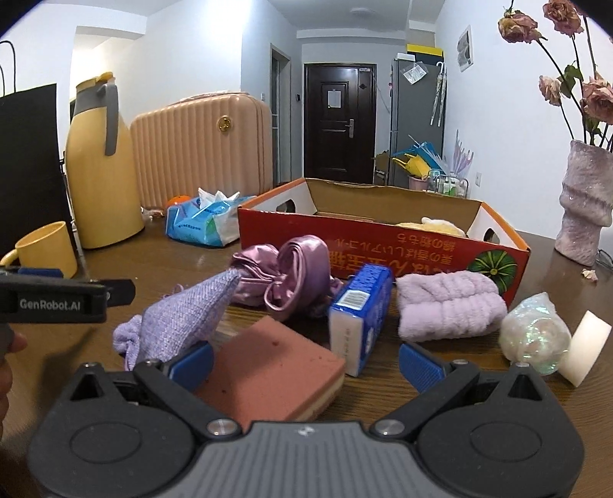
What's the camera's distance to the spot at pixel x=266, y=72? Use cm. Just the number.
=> 262.6
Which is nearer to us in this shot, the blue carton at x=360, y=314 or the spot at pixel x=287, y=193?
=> blue carton at x=360, y=314
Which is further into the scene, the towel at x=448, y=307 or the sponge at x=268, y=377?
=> towel
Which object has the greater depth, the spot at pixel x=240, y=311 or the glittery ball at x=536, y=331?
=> spot at pixel x=240, y=311
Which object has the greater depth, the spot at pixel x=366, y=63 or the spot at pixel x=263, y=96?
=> spot at pixel x=366, y=63
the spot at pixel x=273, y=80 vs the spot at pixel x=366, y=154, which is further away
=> spot at pixel x=366, y=154
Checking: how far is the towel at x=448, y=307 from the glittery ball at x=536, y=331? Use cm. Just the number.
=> 7.4
